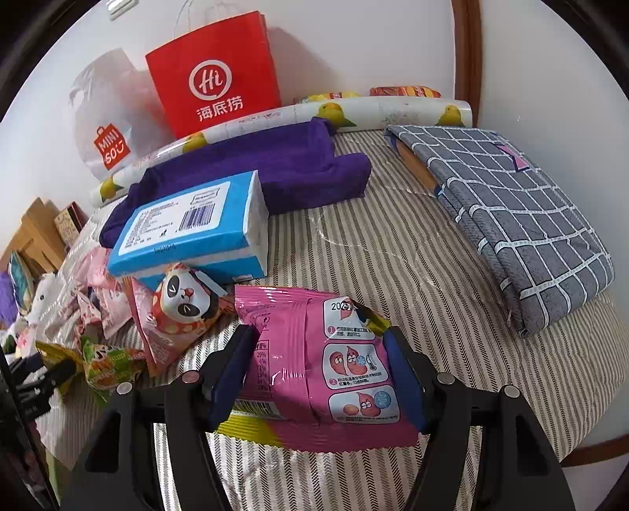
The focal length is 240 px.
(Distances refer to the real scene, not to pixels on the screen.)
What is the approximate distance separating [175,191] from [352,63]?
0.467 metres

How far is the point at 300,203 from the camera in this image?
24.6 centimetres

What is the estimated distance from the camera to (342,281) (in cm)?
19.0

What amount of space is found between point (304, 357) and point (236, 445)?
0.095 m

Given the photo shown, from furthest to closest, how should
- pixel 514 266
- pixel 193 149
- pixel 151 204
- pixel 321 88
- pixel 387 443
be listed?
pixel 321 88
pixel 193 149
pixel 151 204
pixel 514 266
pixel 387 443

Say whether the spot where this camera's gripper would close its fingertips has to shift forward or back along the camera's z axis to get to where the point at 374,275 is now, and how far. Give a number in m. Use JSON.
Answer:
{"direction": "forward", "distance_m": 0.061}

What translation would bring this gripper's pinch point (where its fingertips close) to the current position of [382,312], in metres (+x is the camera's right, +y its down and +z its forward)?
(0.044, -0.004, 0.038)

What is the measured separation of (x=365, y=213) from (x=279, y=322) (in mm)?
174

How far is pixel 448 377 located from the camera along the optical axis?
7.0 centimetres

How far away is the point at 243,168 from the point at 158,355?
293mm

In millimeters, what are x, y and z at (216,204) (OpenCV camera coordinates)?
(-83, -51, 178)

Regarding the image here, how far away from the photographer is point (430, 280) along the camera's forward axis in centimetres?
17.9

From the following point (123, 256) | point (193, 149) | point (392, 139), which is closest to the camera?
point (123, 256)

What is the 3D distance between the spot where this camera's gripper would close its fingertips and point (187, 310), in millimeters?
92

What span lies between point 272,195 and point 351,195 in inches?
3.29

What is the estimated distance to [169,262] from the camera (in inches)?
6.70

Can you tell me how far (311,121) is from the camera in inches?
13.51

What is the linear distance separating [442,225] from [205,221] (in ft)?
0.711

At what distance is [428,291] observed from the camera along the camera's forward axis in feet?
0.567

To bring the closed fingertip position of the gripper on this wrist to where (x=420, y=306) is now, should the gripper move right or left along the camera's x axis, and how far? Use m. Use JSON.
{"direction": "right", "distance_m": 0.074}

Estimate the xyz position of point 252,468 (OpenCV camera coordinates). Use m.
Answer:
(-0.042, 0.125, 0.107)

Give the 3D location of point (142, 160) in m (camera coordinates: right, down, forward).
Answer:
(-0.352, -0.213, 0.350)

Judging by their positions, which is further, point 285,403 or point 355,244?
point 355,244

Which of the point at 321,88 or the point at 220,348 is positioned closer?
the point at 220,348

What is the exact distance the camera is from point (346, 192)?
0.244 metres

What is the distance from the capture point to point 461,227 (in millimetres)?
207
